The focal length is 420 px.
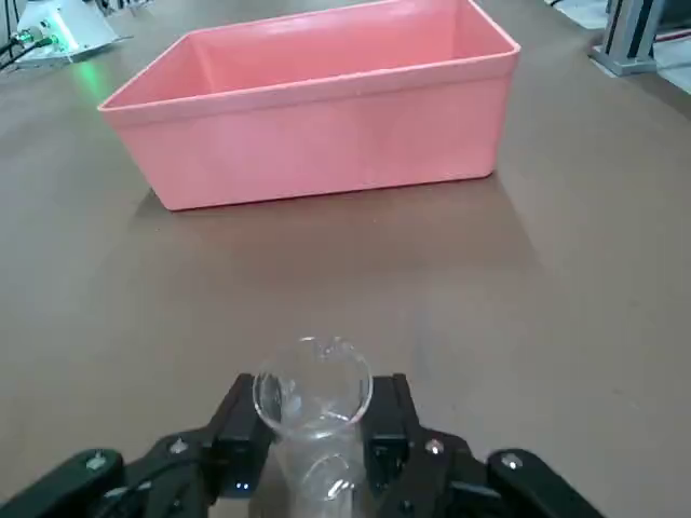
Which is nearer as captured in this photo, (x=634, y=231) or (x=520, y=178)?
(x=634, y=231)

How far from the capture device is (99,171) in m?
0.480

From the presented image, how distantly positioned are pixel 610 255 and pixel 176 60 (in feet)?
1.481

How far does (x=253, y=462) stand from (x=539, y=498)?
0.224ft

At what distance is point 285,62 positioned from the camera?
1.661ft

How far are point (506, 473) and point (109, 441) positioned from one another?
21.6 cm

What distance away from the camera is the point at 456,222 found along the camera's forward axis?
322mm

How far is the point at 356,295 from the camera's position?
27.9 centimetres

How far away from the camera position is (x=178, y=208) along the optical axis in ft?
1.260

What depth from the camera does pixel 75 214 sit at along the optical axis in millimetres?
412

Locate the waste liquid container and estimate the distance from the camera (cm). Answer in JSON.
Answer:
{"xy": [325, 131], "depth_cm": 32.6}

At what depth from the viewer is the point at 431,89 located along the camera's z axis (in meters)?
0.301

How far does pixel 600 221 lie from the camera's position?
0.985 ft

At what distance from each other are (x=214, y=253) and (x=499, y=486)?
0.287 m

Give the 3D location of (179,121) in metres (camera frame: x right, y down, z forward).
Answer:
(-0.130, -0.109, 0.320)

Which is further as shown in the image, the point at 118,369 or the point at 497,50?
the point at 497,50

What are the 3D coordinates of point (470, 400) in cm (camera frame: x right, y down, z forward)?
(6.2, 7.0, 21.3)

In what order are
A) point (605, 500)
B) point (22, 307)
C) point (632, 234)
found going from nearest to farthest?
point (605, 500), point (632, 234), point (22, 307)
